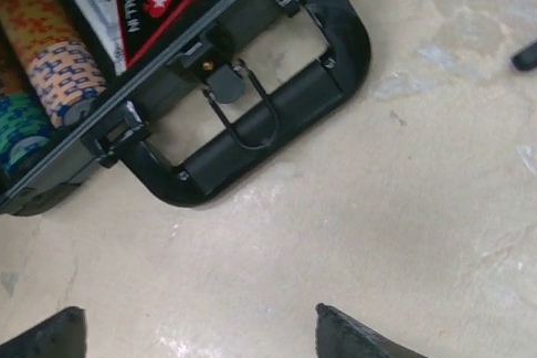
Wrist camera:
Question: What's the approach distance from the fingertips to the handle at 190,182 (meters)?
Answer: approx. 0.120 metres

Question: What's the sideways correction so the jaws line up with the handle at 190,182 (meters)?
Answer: 0.005 metres left

